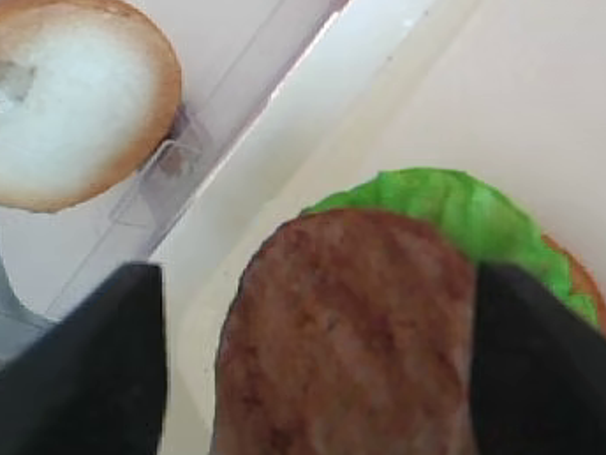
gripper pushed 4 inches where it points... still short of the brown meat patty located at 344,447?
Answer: no
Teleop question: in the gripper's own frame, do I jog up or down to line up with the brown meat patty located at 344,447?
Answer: down
